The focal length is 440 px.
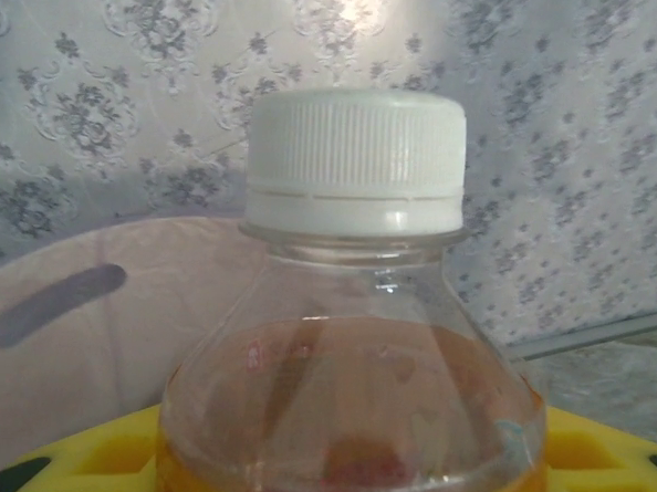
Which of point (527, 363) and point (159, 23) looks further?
point (527, 363)

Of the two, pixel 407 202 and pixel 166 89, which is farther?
pixel 166 89

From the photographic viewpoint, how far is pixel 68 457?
0.214 ft

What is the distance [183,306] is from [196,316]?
15 millimetres

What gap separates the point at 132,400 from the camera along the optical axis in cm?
37.6

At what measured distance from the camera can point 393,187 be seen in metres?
0.085

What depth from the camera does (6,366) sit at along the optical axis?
279 mm

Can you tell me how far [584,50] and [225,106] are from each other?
12.00 inches

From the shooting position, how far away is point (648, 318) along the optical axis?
68.2 cm

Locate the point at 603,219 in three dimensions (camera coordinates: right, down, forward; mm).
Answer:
(334, -32, 516)

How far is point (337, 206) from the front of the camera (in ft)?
0.274

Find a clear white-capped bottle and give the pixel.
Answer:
(355, 317)

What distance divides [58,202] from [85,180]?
1.11 inches

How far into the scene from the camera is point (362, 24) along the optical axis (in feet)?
0.998

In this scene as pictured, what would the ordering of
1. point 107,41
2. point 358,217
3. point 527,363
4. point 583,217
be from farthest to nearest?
point 527,363 > point 583,217 > point 107,41 > point 358,217

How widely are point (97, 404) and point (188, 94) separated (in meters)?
0.254

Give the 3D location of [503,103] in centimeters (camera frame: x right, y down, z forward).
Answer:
(15.3, -12.5, 37.5)

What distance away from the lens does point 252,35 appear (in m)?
0.291
